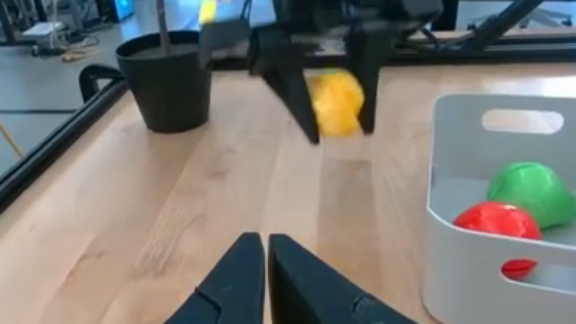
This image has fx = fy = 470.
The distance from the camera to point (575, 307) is 270 mm.
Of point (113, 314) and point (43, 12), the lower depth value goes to point (113, 314).
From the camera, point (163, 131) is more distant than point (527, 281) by 224 mm.
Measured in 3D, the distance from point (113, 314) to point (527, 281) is 282 mm.
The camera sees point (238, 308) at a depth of 68 mm.
